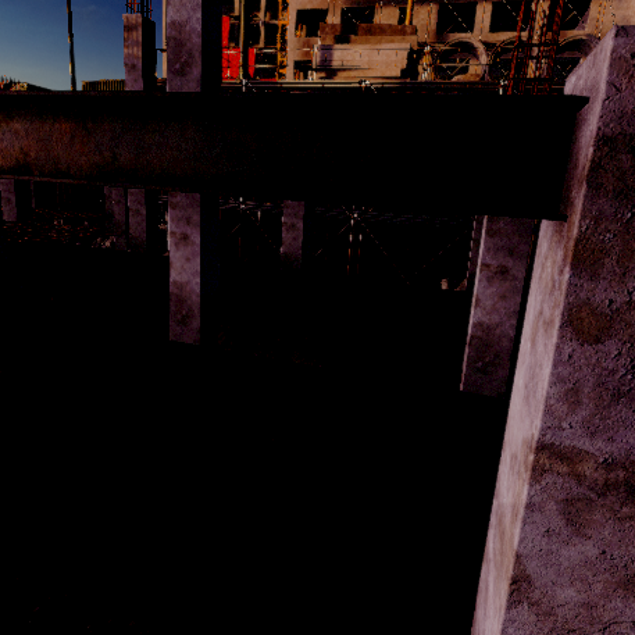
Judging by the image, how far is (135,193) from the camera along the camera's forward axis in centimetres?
1331

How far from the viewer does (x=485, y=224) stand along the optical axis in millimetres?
5960

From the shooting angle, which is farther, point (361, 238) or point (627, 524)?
point (361, 238)

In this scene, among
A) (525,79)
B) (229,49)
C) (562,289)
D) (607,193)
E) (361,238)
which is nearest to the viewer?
(607,193)

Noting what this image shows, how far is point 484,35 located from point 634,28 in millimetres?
40275

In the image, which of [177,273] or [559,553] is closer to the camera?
[559,553]

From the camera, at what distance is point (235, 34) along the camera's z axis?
6260 centimetres

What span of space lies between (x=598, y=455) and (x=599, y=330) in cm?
41

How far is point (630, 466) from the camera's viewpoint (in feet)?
4.58

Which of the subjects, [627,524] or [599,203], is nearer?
[599,203]

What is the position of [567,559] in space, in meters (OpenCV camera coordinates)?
(0.86, 0.82, 1.53)

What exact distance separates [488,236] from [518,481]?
193 inches

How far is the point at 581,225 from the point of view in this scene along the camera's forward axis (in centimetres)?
128

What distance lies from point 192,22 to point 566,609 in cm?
784

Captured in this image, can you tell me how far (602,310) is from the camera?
51.7 inches

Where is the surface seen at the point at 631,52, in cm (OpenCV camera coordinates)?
(85, -72, 114)

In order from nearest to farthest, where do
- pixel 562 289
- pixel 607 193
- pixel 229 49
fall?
1. pixel 607 193
2. pixel 562 289
3. pixel 229 49

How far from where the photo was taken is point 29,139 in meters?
2.14

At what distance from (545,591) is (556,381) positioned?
30.7 inches

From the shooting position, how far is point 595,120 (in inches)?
47.5

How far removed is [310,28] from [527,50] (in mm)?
43489

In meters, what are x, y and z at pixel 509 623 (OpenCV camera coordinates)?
(0.71, 1.11, 1.66)

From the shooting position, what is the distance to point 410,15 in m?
32.2
